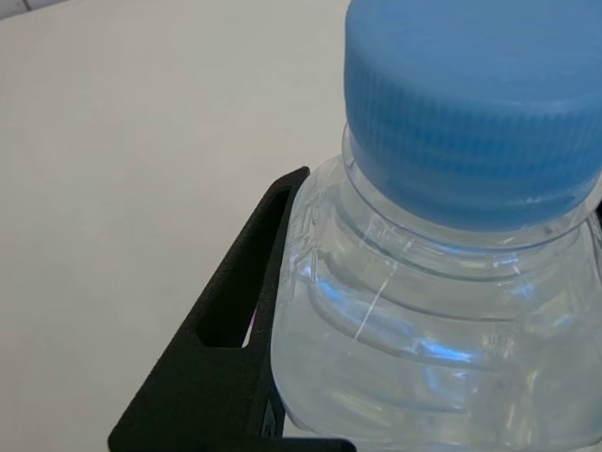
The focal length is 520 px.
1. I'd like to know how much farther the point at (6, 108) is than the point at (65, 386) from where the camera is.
6.0in
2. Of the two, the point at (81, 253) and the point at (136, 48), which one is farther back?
the point at (136, 48)
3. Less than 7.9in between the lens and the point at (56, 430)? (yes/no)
no
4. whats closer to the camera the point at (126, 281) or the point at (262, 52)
the point at (126, 281)
